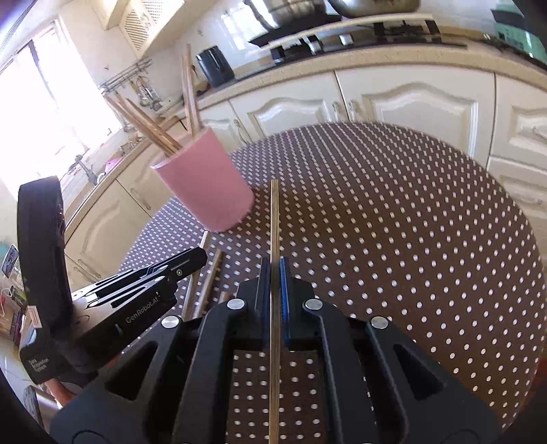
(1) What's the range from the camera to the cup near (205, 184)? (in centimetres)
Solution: It's about 21.0 cm away.
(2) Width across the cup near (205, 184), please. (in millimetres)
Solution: 75 mm
